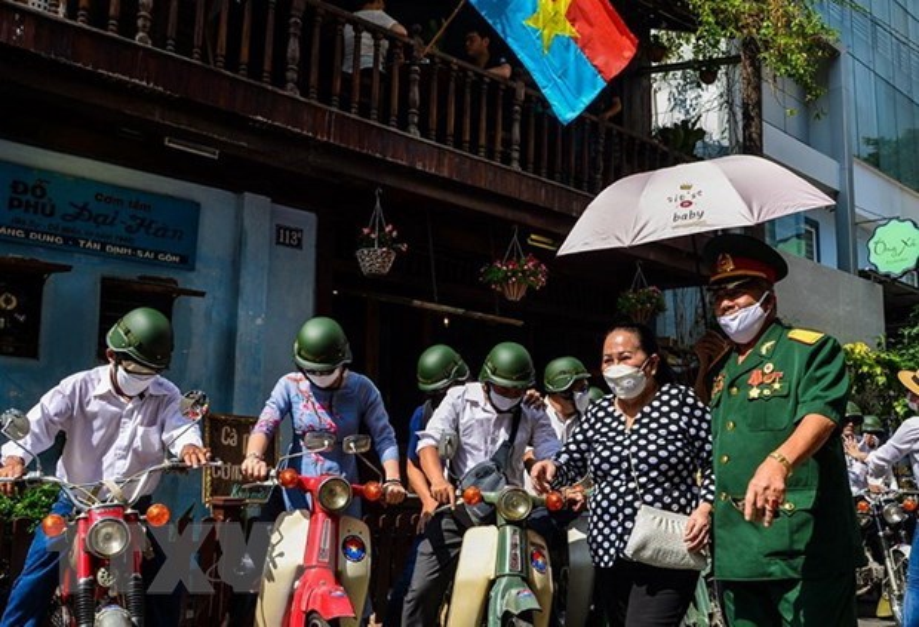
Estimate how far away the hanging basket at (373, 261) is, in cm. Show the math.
Opposite edges: (355, 255), (396, 255)
True span: about 39.1 cm
Span in the image = 396 - 355 = 41 px
Focal length: about 960 px
Depth = focal length * true span / span in the image = 960 * 39.1 / 41 = 915.5 cm
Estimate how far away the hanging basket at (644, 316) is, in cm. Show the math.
Opposite edges: (630, 314), (656, 317)
True span: about 31.4 cm
Span in the image = sqrt((656 - 630)^2 + (317 - 314)^2) = 26 px
Depth = focal length * true span / span in the image = 960 * 31.4 / 26 = 1159.4 cm
